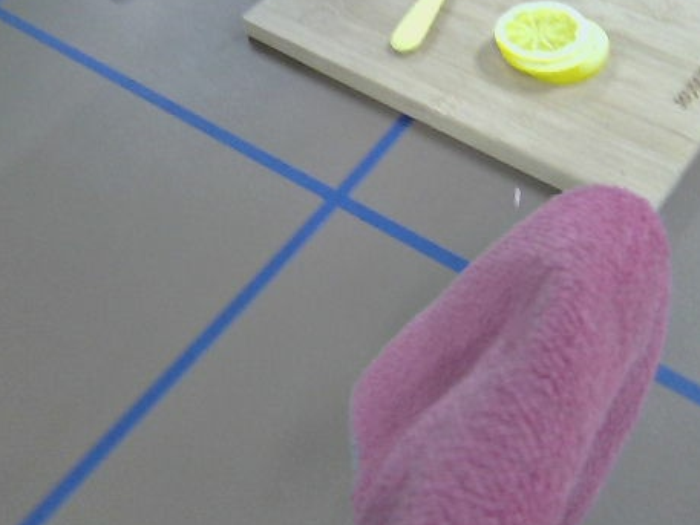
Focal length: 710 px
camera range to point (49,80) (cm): 49.9
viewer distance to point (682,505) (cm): 32.0
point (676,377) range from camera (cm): 35.0
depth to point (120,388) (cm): 37.8
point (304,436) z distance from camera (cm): 35.3
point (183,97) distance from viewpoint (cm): 48.0
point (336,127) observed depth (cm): 45.4
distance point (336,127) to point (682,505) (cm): 28.1
